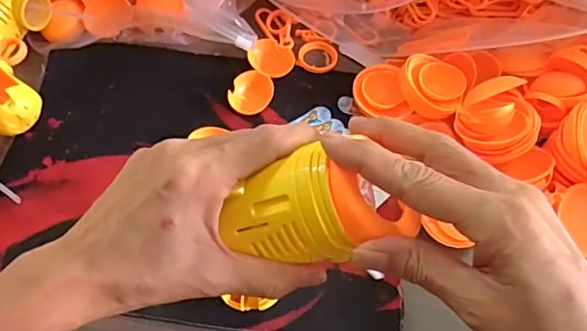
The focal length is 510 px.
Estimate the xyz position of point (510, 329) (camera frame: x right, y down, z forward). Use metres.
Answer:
(0.086, 0.065, 0.200)

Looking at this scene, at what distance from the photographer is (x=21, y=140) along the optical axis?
0.41 meters

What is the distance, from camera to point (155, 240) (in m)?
0.23

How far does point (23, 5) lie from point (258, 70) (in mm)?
197

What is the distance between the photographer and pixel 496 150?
39.4 centimetres

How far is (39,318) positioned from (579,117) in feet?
1.24

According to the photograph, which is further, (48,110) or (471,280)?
(48,110)

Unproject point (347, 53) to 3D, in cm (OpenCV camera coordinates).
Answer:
(5.0, -10.3, 46.7)

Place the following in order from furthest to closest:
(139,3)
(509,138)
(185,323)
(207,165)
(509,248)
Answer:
(139,3)
(509,138)
(185,323)
(207,165)
(509,248)

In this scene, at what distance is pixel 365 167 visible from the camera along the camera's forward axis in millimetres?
220

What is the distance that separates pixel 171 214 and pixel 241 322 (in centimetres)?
14.6

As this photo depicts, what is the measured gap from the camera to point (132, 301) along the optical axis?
23.9 cm

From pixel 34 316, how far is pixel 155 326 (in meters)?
0.14

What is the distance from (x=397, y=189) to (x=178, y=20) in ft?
1.03

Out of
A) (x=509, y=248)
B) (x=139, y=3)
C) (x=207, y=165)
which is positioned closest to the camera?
(x=509, y=248)

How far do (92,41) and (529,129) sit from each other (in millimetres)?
374

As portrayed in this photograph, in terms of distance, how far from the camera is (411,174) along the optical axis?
21.3cm

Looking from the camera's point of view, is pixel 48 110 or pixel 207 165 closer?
pixel 207 165

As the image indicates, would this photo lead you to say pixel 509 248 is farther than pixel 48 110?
No

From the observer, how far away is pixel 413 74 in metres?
0.42

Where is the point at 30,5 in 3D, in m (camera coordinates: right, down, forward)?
(-0.217, -0.132, 0.417)

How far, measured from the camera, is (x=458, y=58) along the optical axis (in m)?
0.43

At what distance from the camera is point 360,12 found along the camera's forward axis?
1.518ft
